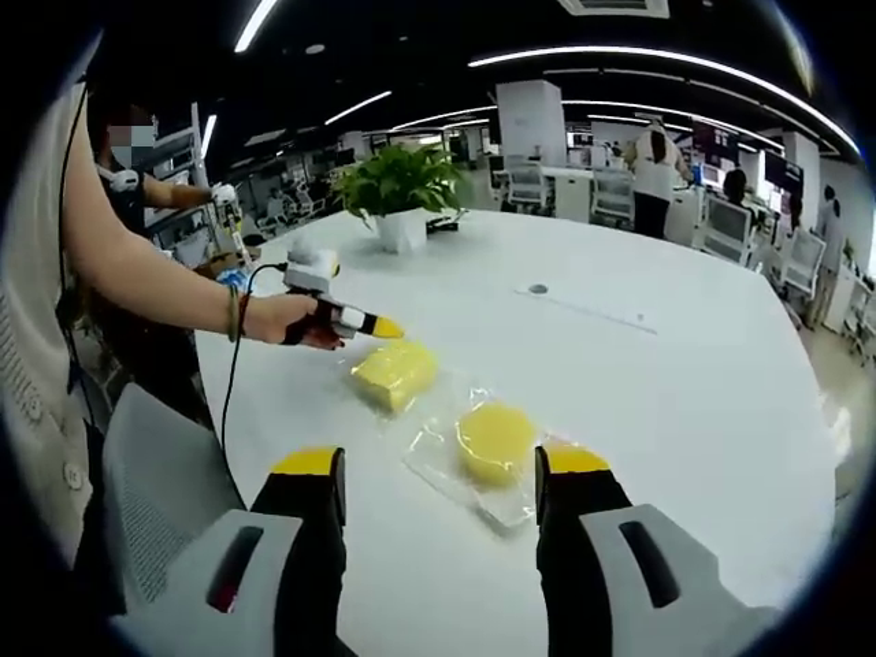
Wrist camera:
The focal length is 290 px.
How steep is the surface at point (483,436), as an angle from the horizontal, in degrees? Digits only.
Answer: 8
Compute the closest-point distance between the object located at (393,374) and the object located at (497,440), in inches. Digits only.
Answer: 3.4
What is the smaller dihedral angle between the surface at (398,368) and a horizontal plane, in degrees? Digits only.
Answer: 1
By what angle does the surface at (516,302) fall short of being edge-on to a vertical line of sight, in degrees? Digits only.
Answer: 90
